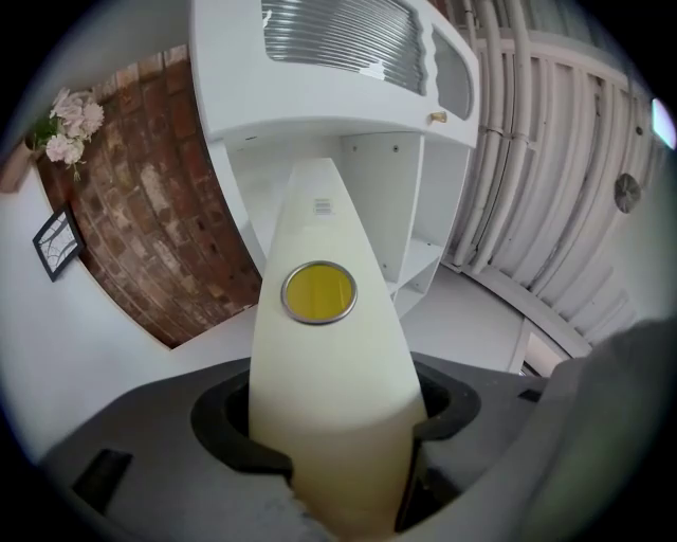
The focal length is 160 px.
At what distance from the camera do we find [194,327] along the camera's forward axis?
0.482 m

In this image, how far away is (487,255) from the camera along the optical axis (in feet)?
3.145

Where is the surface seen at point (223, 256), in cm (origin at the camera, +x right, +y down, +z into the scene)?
(-36.3, -4.4, 43.8)

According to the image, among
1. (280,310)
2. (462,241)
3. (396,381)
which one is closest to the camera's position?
(396,381)

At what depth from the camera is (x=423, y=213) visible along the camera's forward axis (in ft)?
2.083

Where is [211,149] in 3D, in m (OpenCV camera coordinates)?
(-0.116, -0.110, 0.100)

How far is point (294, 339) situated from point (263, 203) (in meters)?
0.380

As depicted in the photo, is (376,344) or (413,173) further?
(413,173)

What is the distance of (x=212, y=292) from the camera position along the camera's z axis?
471mm

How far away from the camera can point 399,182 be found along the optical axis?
327 millimetres

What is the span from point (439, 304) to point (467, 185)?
0.943 meters

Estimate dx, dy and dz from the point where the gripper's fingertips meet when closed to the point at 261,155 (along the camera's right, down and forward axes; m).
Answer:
(-0.181, -0.312, 0.181)

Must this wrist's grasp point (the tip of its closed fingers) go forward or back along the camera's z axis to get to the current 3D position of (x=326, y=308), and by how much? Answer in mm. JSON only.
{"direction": "back", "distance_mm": 21}

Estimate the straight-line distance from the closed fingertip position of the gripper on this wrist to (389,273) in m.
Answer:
0.422

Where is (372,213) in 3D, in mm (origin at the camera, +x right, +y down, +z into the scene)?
(97, -166, 442)

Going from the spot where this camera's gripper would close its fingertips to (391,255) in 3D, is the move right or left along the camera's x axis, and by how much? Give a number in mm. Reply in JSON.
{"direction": "right", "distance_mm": 148}

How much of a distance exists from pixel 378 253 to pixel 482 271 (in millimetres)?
1455

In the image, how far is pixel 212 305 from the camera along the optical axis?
49.4 cm

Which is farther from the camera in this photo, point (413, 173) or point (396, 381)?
point (413, 173)

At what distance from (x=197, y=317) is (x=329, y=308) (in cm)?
67.2

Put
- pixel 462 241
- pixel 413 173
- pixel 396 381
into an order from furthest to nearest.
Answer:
pixel 462 241 > pixel 413 173 > pixel 396 381

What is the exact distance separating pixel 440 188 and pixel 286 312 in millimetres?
700

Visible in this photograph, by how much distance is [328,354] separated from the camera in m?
0.073

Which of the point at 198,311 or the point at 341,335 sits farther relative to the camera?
the point at 198,311

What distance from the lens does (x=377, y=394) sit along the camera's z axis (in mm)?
61

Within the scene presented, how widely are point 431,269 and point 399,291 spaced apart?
0.217m

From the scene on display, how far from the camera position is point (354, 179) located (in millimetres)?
432
